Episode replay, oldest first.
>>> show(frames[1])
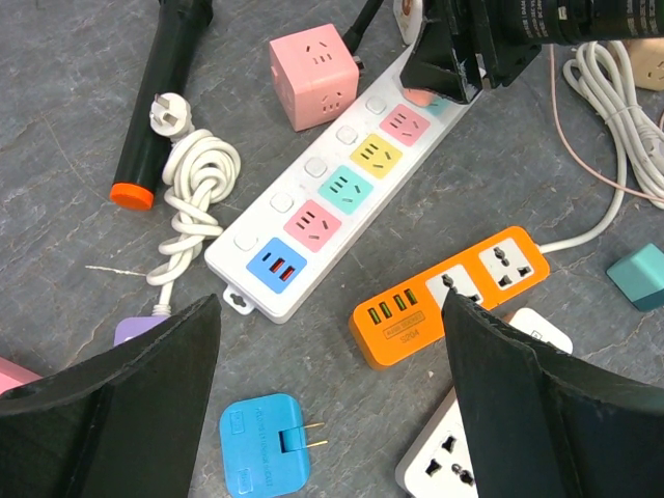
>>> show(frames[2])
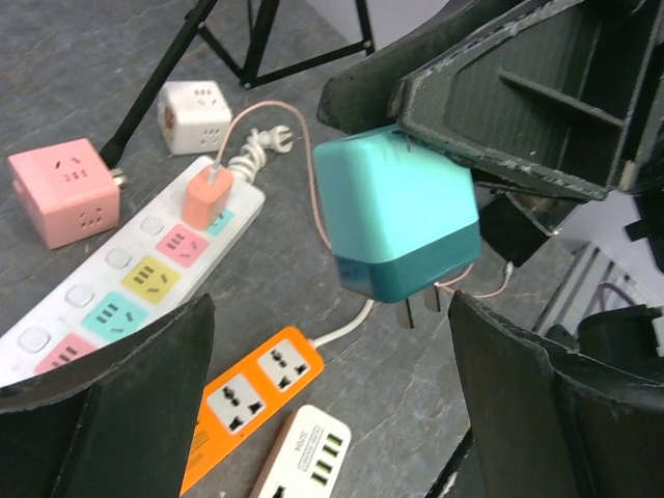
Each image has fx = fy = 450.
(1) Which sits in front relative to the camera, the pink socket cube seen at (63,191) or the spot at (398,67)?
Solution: the spot at (398,67)
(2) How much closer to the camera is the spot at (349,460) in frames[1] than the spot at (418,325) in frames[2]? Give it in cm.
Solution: 16.3 cm
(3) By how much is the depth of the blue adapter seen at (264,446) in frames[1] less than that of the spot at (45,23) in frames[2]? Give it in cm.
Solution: 20.3 cm
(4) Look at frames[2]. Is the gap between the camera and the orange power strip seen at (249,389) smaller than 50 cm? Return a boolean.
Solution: true
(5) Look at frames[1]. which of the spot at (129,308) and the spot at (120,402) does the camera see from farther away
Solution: the spot at (129,308)
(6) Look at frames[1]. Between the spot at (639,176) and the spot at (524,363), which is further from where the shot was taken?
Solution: the spot at (639,176)
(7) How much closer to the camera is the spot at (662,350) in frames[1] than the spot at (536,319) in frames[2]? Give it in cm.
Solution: 19.9 cm
